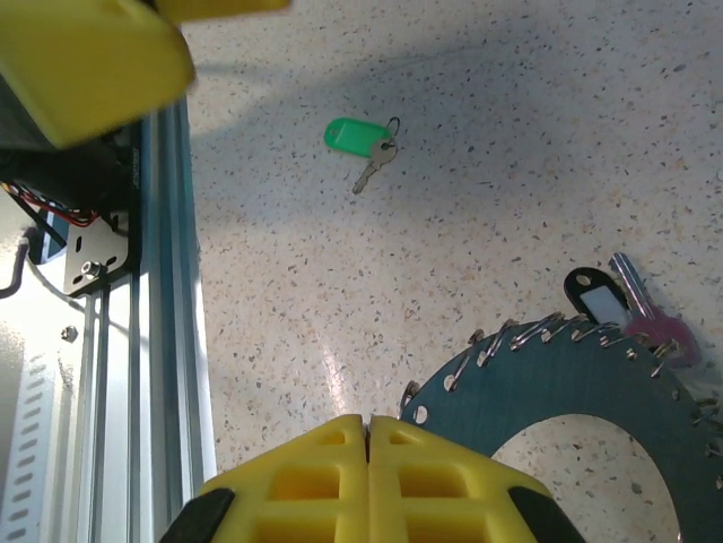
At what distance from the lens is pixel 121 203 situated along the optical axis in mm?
350

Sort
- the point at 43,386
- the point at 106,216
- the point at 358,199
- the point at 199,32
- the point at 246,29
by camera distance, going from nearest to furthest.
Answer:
the point at 358,199, the point at 43,386, the point at 106,216, the point at 246,29, the point at 199,32

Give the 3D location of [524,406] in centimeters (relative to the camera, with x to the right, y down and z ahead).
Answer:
(4.2, 3.4, 11.5)

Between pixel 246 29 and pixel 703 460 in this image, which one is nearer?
pixel 703 460

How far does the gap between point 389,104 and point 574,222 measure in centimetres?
14.2

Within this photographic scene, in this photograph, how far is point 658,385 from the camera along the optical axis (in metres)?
0.121

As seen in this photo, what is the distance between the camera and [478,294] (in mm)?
214

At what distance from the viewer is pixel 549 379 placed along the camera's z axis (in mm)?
116

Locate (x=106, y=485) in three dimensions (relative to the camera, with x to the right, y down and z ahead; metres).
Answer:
(-0.154, 0.126, 0.263)

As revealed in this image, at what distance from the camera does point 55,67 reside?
88 millimetres

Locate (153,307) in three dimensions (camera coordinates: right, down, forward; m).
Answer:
(-0.147, 0.022, 0.308)

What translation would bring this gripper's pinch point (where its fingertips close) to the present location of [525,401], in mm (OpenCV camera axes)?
(41, -2, 22)

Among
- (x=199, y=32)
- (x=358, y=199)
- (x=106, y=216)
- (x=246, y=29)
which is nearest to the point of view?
(x=358, y=199)

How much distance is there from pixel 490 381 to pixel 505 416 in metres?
0.010

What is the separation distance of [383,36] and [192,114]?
174 mm

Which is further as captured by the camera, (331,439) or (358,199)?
(358,199)

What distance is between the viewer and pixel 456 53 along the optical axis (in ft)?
0.914

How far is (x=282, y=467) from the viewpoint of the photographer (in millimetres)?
71

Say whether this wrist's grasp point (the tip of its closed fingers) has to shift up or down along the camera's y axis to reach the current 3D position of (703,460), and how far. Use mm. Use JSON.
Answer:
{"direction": "down", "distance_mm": 18}

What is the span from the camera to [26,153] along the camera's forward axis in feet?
0.978

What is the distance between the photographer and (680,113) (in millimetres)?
207

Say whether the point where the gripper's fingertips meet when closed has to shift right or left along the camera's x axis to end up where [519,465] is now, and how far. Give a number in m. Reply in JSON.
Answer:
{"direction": "right", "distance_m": 0.062}

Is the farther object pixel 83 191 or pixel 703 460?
pixel 83 191

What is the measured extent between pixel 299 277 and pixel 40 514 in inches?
8.76

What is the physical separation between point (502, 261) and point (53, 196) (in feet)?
1.065

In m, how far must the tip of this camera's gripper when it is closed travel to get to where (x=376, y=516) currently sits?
0.036

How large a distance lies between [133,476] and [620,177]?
0.309m
